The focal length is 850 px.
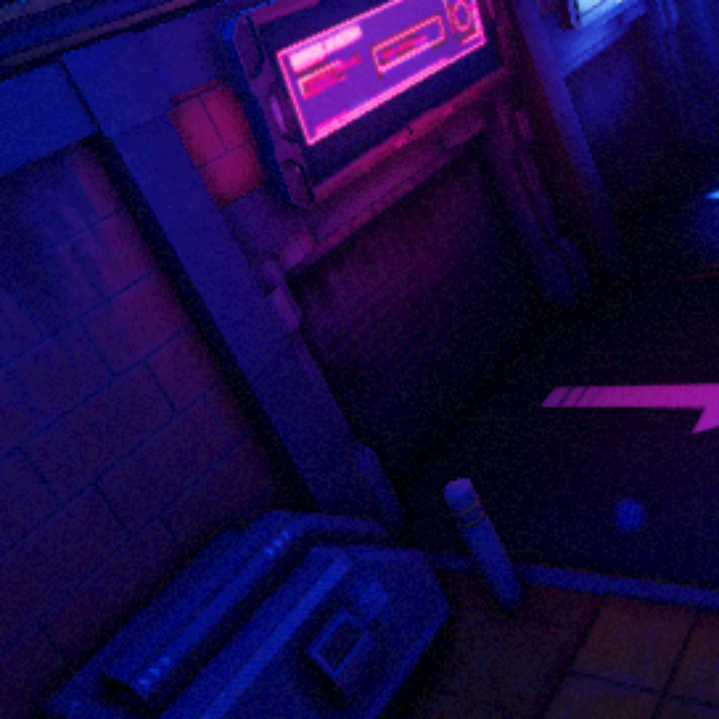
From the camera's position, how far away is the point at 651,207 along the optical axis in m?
12.5

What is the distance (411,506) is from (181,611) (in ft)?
11.0

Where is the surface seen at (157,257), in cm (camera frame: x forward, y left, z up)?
(650, 145, 79)

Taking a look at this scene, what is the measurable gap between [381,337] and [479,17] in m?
3.52

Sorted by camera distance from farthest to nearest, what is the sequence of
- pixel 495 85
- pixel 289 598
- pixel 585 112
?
pixel 585 112
pixel 495 85
pixel 289 598

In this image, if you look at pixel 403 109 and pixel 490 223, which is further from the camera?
pixel 490 223

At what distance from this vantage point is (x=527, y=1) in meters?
9.39

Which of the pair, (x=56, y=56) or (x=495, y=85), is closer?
(x=56, y=56)

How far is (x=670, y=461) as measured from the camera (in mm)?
7116

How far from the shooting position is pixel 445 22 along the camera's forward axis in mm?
8123

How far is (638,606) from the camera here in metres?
5.68

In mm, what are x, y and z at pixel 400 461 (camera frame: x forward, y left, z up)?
(9025, -487, -1029)

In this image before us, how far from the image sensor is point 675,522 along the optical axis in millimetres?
6467

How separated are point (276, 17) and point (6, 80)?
2.04 meters

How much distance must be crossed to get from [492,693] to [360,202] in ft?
15.8

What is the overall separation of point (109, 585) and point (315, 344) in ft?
9.63

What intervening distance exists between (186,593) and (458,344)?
4889 mm

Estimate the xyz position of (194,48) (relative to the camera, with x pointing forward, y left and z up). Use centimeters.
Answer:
(643, 121, 237)

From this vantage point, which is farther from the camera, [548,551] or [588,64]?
[588,64]

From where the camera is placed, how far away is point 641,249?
11279 mm

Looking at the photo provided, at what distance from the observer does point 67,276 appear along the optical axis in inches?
240

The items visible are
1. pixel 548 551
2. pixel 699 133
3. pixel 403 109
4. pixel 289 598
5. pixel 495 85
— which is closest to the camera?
pixel 289 598

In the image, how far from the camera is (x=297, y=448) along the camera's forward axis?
699 centimetres
